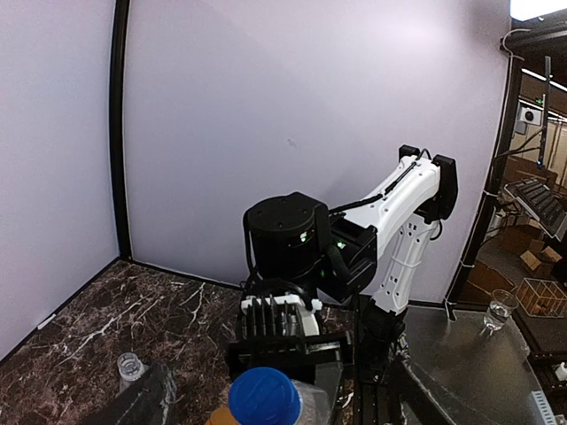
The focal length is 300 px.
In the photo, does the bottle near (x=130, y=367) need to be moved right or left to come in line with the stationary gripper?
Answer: Right.
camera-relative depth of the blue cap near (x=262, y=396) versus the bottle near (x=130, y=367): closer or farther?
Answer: Closer.
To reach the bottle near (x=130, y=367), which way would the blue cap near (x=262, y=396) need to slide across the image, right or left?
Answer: Left.
